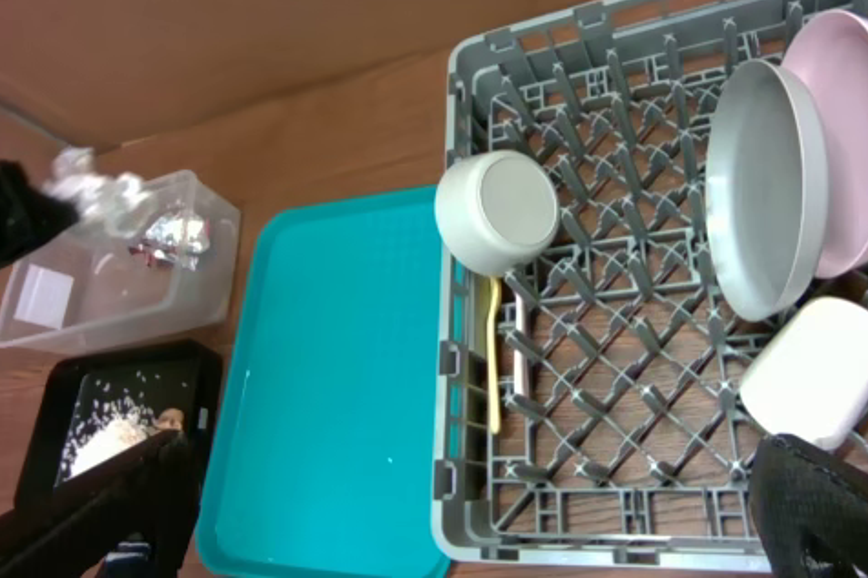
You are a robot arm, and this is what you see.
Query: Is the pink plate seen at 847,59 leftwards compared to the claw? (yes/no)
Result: no
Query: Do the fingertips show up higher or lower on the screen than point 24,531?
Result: higher
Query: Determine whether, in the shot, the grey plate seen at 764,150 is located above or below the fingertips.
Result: above
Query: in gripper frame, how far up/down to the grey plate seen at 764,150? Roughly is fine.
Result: down 5 cm
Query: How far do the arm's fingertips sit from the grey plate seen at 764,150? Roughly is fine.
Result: about 42 cm
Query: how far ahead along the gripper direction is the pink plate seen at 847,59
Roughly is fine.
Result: about 35 cm
